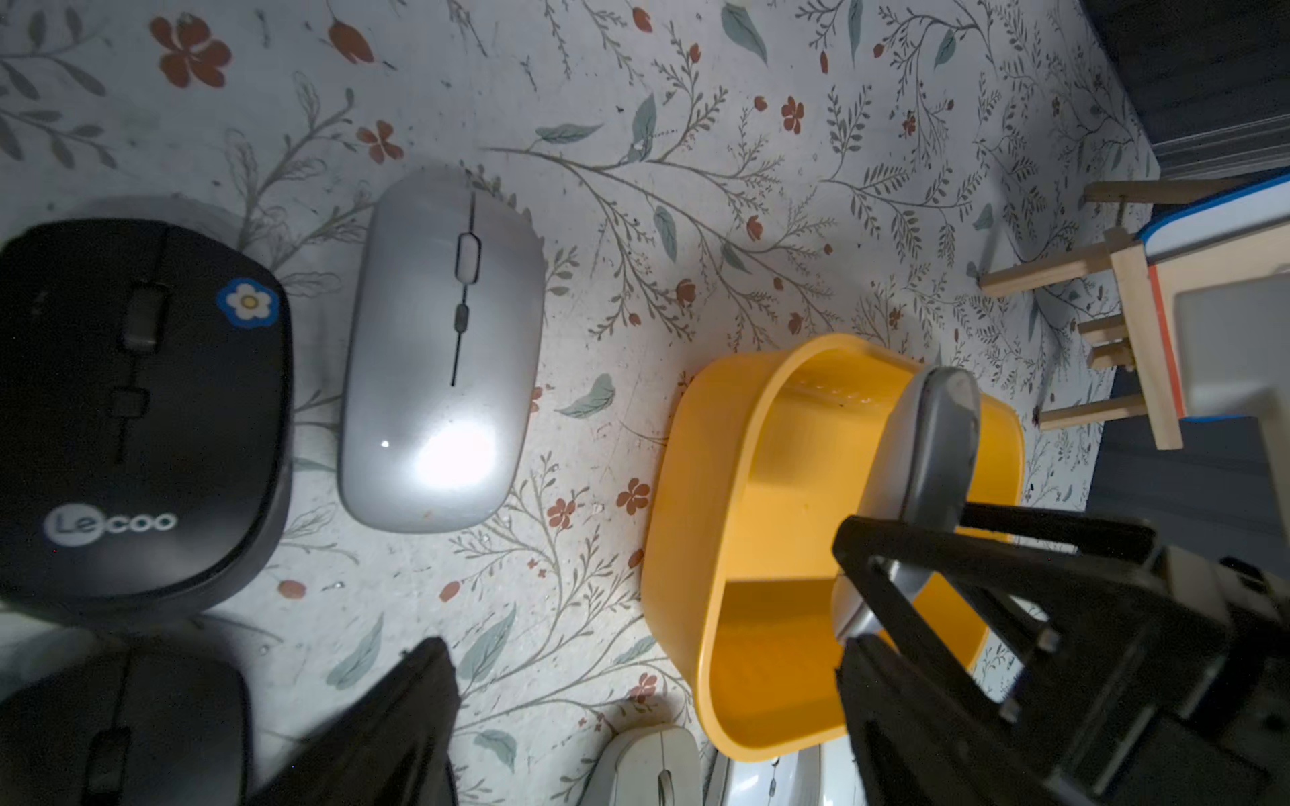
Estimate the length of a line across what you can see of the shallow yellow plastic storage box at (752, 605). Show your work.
True size ≈ 14.3 cm
Endpoints: (722, 751), (807, 342)
Size in pixels = sqrt((807 - 722)^2 + (751 - 342)^2) = 418 px
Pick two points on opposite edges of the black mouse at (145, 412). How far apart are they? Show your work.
True size ≈ 9.4 cm
Endpoints: (145, 221), (145, 622)
Size in pixels = 622 - 221 = 401 px
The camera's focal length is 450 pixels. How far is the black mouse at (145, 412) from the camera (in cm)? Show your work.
Distance = focal length * true size / size in pixels = 450 * 9.4 / 401 = 10.5 cm
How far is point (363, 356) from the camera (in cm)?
13.2
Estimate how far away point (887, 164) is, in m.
0.28
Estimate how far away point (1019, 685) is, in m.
0.12
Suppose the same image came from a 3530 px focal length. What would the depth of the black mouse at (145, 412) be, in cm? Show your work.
Distance = focal length * true size / size in pixels = 3530 * 9.4 / 401 = 82.7 cm
